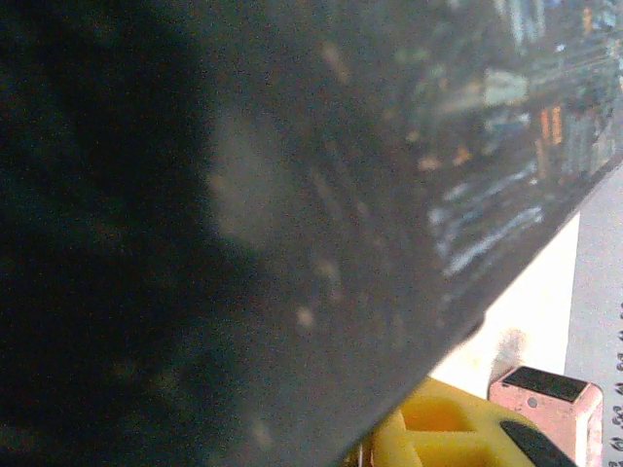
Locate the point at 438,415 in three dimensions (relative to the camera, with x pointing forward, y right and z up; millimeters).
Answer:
(64, 23, -30)

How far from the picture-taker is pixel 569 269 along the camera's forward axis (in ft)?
1.378

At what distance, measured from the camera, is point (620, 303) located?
0.456 meters

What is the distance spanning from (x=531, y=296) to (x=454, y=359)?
143 mm

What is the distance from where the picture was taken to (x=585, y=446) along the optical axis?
0.223m

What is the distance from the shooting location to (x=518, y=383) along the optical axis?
0.255m

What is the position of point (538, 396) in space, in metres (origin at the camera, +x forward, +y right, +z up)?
(0.239, 0.148, -0.101)

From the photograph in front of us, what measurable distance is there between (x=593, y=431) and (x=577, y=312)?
0.988ft

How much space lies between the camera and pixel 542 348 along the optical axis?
0.353 m

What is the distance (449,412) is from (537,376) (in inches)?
9.90

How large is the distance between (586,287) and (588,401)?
0.311m

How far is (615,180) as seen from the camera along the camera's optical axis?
495mm

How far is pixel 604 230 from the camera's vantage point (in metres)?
0.489

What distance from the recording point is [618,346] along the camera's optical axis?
44.6cm

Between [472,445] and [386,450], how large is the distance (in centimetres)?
1.3

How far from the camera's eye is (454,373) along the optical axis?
8.77 inches

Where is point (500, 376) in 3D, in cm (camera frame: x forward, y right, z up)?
(27.2, 14.0, -10.0)
